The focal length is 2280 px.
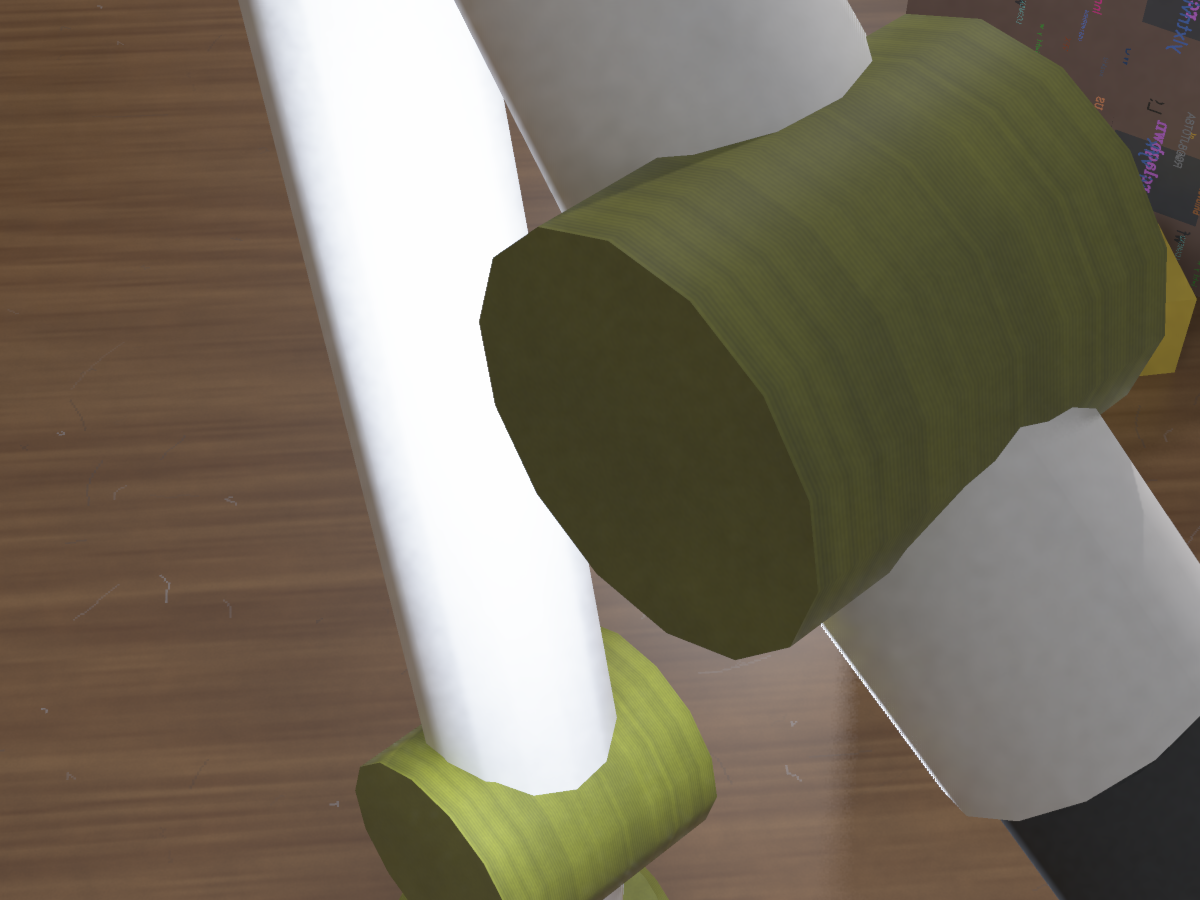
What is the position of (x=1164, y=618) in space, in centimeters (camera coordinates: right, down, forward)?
(7.7, 2.3, 31.1)

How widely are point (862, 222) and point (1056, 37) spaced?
59.5 cm

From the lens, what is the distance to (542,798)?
565 mm

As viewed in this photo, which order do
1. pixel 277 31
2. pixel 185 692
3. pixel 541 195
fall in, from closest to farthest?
pixel 277 31
pixel 185 692
pixel 541 195

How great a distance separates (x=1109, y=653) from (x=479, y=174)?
0.676 ft

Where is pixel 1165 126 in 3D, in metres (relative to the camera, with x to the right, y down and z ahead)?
(0.211, -0.121, 0.851)

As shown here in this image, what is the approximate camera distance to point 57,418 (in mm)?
833

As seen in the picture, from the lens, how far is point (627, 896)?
0.66 metres

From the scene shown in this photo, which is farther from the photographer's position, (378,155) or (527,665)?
(527,665)

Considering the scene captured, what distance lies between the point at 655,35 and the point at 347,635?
19.31 inches

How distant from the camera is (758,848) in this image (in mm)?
716

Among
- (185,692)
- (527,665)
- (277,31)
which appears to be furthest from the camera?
(185,692)

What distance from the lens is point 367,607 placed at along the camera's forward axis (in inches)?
30.59

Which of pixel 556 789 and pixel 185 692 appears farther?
pixel 185 692

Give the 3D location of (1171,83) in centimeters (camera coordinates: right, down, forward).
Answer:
(21.0, -13.4, 83.8)

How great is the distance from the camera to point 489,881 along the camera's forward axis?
0.56 meters

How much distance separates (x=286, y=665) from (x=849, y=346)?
1.664 feet

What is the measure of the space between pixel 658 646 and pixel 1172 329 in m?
0.24

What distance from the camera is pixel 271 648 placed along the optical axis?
2.506ft

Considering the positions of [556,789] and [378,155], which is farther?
[556,789]

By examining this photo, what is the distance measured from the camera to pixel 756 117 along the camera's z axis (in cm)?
29.7

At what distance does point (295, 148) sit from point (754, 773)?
337mm

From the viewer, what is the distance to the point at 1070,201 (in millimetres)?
298
